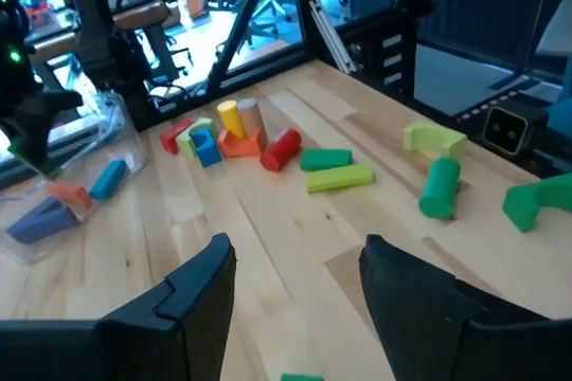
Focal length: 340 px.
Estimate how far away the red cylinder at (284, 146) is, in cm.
47.7
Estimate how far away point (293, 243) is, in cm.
35.5
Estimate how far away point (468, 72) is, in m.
2.09
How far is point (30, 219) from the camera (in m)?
0.43
